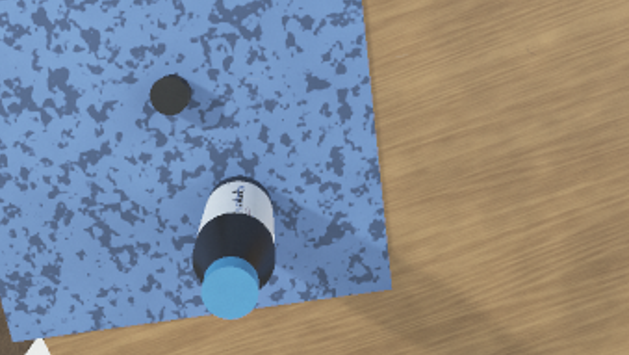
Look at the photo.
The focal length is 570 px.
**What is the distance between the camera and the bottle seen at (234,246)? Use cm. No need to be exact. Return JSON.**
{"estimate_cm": 31}

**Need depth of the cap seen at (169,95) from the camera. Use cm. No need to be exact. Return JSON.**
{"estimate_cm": 38}

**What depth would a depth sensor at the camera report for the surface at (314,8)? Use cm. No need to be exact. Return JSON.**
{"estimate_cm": 40}

